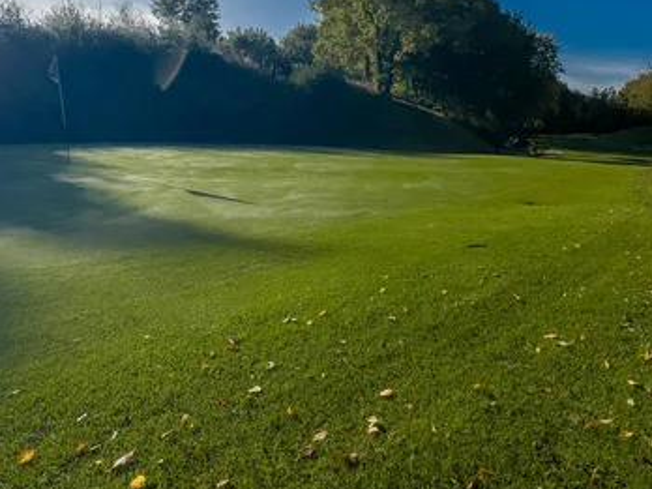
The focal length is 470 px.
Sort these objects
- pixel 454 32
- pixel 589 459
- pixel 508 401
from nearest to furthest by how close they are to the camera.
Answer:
1. pixel 589 459
2. pixel 508 401
3. pixel 454 32

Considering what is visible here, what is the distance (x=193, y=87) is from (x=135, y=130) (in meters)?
5.98

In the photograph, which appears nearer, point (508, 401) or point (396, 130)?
point (508, 401)

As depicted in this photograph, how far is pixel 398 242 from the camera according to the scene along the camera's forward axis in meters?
7.66

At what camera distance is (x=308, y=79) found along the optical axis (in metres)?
39.6

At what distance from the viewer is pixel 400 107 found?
132 ft

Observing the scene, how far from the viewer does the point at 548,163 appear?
21182mm

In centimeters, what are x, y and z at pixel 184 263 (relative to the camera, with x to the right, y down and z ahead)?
(-196, 21, 707)

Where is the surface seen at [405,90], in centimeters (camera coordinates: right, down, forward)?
(871, -1658, 4776)

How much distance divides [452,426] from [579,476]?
0.83 metres

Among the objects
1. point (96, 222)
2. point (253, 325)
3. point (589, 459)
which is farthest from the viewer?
point (96, 222)

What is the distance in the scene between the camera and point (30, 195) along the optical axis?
40.1 feet

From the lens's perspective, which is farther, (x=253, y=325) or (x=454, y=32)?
(x=454, y=32)

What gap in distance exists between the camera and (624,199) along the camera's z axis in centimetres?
1075

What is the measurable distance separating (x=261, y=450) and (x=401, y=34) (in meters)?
40.1

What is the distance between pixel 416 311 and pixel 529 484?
243 cm

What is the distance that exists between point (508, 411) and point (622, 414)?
781 millimetres

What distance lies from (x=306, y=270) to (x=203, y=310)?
5.21ft

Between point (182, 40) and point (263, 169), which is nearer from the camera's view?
point (263, 169)

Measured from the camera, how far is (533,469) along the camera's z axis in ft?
9.33

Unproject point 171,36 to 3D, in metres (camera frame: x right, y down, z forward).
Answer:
(-13.57, -18.83, 41.87)

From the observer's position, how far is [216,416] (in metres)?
3.64

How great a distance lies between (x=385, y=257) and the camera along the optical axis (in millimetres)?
6918
